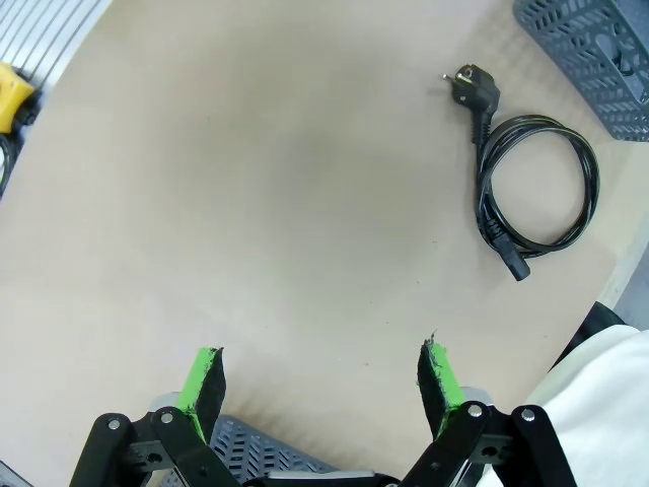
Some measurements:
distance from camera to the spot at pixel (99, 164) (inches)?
~10.7 inches.
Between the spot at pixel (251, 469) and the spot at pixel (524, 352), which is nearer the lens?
The spot at pixel (251, 469).
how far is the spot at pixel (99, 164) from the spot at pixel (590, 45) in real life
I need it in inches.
~17.8 inches.
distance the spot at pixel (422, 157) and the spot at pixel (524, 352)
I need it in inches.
~9.4 inches.
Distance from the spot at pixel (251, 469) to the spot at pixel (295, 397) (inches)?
~3.3 inches.
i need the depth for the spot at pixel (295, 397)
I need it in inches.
~12.9 inches.
